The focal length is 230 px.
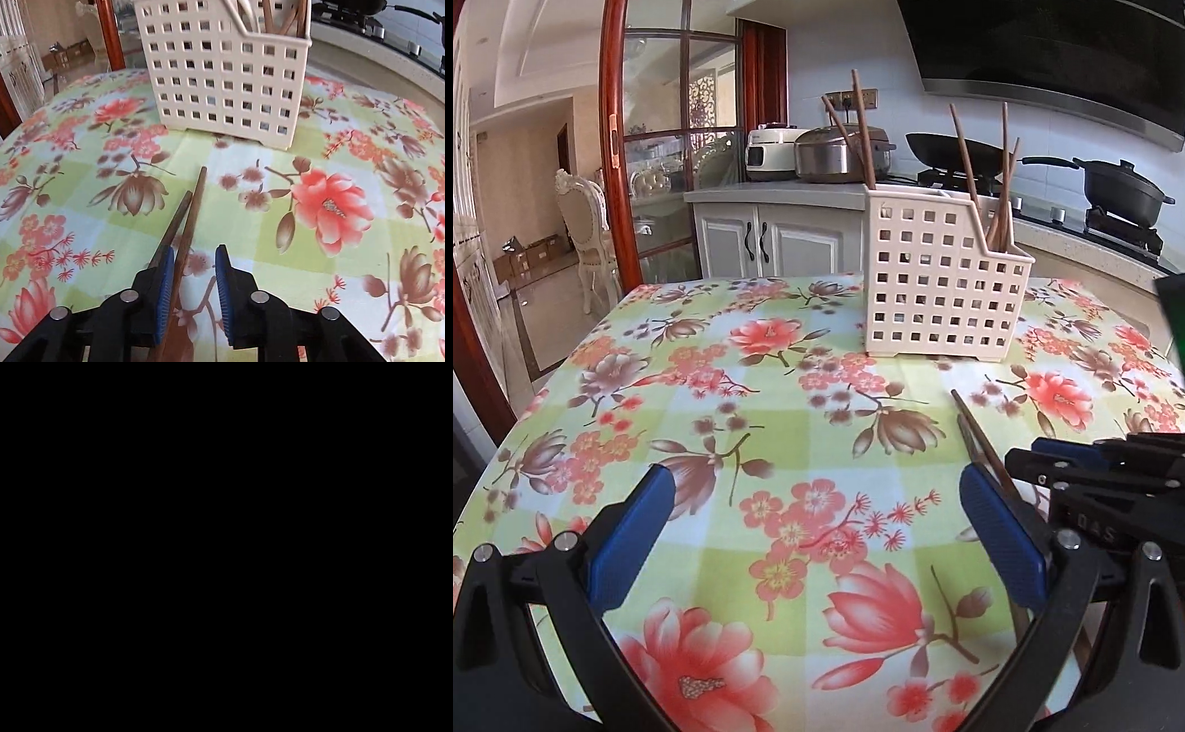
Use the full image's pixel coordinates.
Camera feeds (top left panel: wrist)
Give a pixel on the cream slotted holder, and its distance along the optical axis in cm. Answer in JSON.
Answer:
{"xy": [222, 73], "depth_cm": 18.2}

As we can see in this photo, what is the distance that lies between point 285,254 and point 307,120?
181 mm

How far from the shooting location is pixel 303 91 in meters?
0.328

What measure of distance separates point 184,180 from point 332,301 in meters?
0.146

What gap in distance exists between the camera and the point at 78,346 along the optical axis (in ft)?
0.173

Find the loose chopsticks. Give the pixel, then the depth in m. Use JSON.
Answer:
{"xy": [188, 234], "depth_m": 0.155}

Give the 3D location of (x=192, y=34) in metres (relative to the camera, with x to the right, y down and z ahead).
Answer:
(-0.020, -0.121, 0.161)

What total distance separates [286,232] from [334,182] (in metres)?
0.074

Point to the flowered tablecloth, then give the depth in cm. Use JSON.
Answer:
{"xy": [360, 279], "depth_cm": 12.9}

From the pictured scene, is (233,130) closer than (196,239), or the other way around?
(196,239)

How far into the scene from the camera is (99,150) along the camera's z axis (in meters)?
0.228

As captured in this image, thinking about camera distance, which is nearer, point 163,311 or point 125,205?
point 163,311

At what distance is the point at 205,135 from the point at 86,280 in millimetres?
175

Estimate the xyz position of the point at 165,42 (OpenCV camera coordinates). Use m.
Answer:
(-0.046, -0.123, 0.172)

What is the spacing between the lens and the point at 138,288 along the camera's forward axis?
7.9cm

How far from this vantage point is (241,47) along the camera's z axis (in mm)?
161

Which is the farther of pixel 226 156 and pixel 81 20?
pixel 81 20

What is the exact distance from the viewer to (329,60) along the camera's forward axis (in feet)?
1.578

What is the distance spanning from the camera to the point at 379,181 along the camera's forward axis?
19.4 cm

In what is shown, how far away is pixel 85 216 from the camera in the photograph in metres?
0.165
